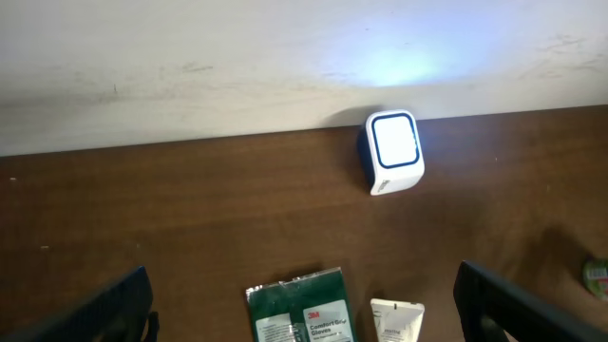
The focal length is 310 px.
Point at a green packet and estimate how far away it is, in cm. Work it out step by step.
Location: (300, 307)
Endpoints: (252, 324), (349, 304)
Apparent size = √((349 − 252)² + (324 − 304)²) = 99 px
True size ≈ 14.0 cm
Distance from the camera = focal length × true size / apparent size = 310 × 14.0 / 99 = 43.8 cm
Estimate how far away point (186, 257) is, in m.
0.461
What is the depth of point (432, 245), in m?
0.517
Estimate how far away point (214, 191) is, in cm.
50.7
